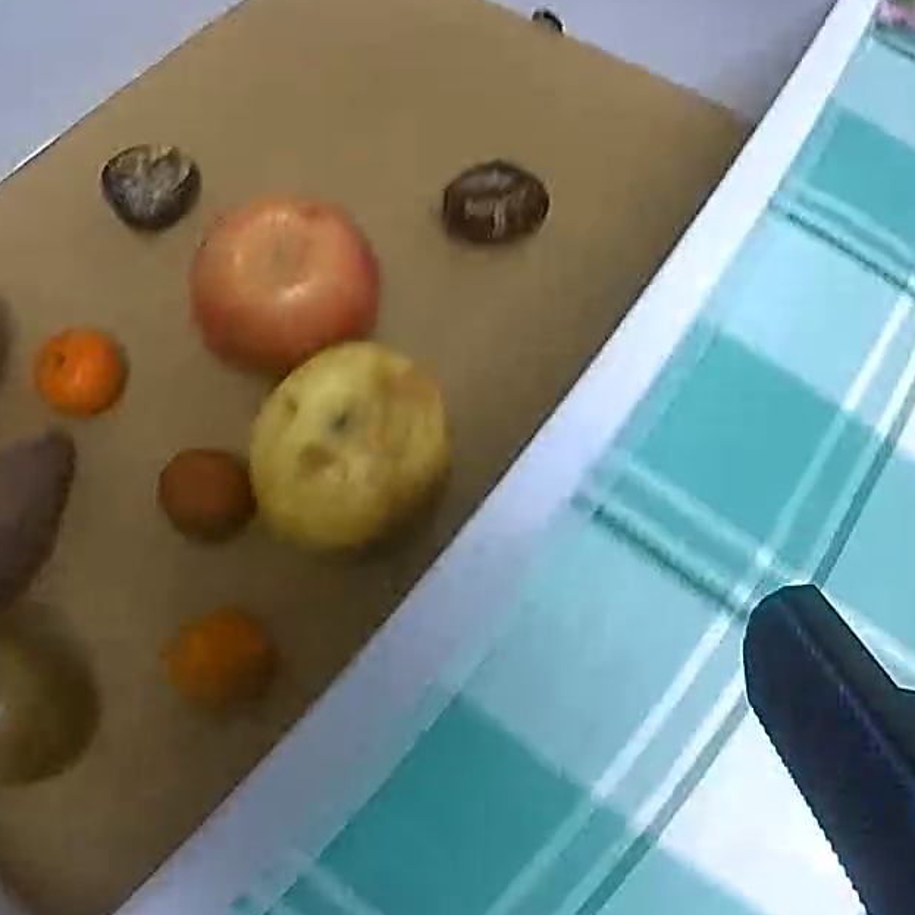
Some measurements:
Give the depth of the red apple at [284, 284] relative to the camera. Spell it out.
Twelve inches
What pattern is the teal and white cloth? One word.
checked
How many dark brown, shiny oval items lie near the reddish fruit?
two
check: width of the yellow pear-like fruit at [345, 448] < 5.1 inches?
Yes
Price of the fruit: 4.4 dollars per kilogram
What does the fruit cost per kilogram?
4.4 dollars
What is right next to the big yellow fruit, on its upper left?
a pinkish-red round fruit
